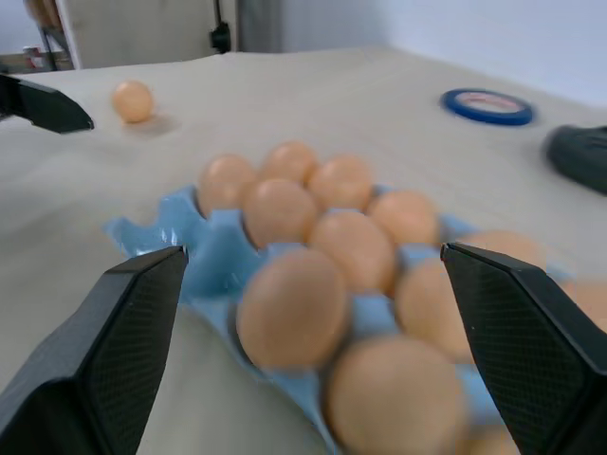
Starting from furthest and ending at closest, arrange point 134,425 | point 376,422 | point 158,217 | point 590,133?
point 590,133
point 158,217
point 376,422
point 134,425

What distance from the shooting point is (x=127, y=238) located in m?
0.203

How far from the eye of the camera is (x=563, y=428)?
0.061m

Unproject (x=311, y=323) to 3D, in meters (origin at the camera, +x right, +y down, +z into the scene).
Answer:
(0.005, 0.036, 0.140)

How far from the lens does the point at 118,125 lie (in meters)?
0.396

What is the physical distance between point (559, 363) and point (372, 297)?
11.0 cm

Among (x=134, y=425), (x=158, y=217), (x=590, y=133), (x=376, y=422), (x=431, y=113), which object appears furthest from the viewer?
(x=431, y=113)

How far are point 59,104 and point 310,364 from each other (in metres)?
0.231

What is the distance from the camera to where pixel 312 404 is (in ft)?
0.433

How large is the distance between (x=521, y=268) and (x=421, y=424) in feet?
0.220

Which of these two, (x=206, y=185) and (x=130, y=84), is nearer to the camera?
(x=206, y=185)

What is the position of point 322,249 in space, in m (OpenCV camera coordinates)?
(0.013, 0.011, 0.190)

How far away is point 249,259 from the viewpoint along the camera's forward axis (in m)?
0.201

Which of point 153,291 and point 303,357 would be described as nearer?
point 153,291

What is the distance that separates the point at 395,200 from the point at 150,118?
31.8cm

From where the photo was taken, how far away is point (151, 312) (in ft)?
0.256

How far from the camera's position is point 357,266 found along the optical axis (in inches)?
7.03

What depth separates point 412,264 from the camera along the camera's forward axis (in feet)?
0.608

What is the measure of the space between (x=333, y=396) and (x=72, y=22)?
98.3cm

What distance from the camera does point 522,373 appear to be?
6.9 cm

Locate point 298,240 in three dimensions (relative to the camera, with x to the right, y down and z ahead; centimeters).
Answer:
(0.0, 0.7, 20.3)

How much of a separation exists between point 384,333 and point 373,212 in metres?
0.081

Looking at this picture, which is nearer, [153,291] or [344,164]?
[153,291]
